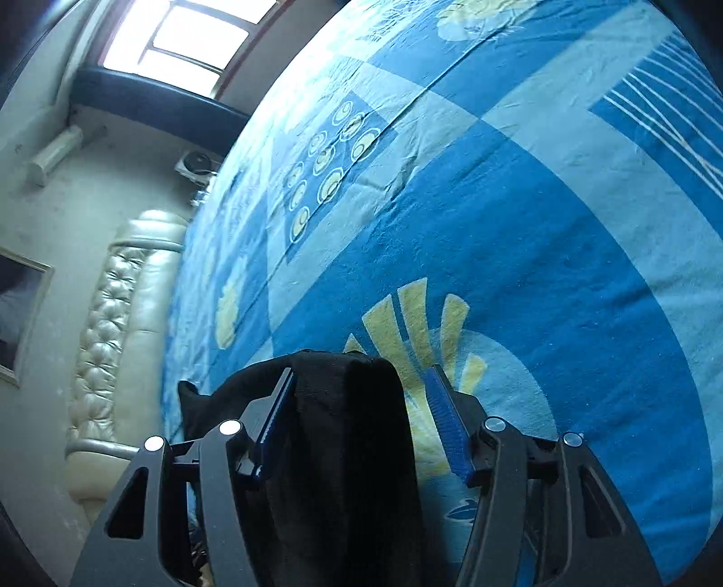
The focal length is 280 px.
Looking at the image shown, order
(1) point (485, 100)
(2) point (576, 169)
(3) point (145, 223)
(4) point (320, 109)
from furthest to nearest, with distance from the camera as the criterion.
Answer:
(3) point (145, 223)
(4) point (320, 109)
(1) point (485, 100)
(2) point (576, 169)

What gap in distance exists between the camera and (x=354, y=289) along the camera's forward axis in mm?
177

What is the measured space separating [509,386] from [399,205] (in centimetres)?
12.1

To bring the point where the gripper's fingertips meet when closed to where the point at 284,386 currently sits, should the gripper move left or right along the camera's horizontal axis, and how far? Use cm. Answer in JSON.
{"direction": "left", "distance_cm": 3.4}

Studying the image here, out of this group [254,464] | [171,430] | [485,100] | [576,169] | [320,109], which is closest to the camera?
[254,464]

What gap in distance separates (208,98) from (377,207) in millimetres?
2990

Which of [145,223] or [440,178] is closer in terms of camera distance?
[440,178]

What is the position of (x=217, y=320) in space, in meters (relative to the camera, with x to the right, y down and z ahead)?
(-0.252, 0.030, 0.423)

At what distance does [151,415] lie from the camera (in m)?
0.880

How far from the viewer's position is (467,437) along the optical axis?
2.72 inches

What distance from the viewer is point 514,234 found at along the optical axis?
106 millimetres

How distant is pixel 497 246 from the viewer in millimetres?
111

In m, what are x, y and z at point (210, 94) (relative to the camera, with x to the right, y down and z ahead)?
(-1.572, -2.115, 1.878)

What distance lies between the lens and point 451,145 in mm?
142

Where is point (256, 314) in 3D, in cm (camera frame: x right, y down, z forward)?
(-12.1, 1.2, 29.3)

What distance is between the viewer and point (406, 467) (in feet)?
0.343

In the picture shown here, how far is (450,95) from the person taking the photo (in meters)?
0.150

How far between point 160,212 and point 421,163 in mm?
2100

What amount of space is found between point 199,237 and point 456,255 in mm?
1213

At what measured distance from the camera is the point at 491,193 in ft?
0.386

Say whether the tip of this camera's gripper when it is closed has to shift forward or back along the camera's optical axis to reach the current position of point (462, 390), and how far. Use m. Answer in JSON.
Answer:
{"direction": "back", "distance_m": 0.021}

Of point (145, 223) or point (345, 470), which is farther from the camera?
point (145, 223)

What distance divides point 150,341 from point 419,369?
1446mm

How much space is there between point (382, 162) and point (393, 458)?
18.9 cm

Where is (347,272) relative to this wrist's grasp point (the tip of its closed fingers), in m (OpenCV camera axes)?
(-0.013, -0.057, 0.056)

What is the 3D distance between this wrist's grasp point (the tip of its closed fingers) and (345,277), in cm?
7.9

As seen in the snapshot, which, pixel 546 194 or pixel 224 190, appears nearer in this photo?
pixel 546 194
